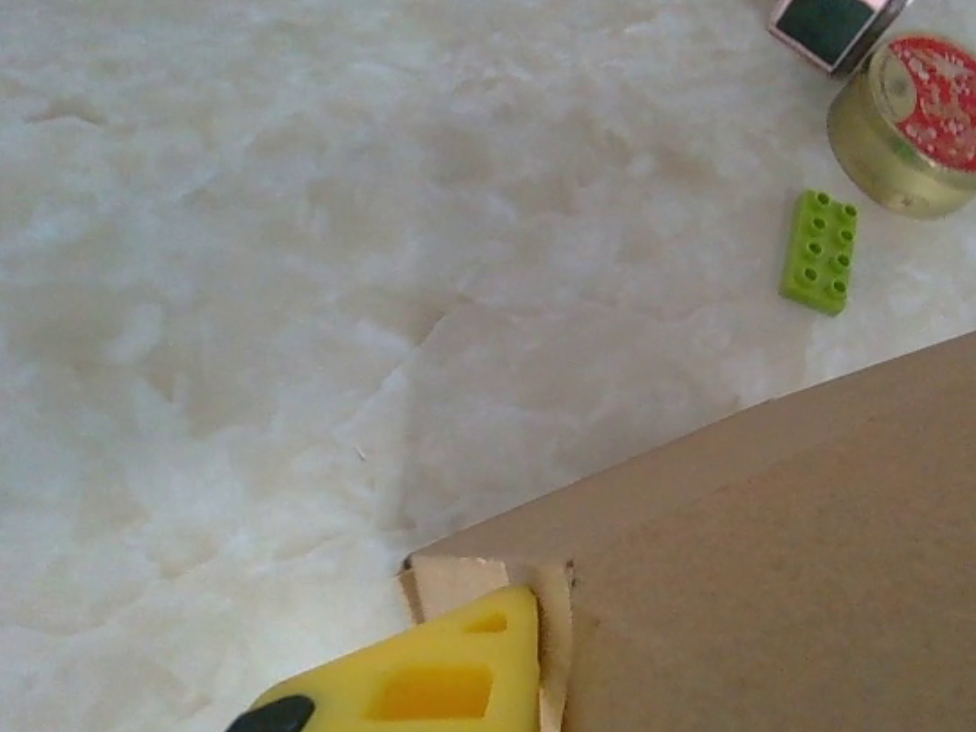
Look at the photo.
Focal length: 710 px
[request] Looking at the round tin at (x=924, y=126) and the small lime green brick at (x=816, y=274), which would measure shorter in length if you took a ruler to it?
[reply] The small lime green brick.
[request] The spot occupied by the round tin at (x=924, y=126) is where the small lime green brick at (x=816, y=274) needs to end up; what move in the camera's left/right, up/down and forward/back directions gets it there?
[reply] Right: 2.6 in, up: 3.1 in, forward: 0.9 in.
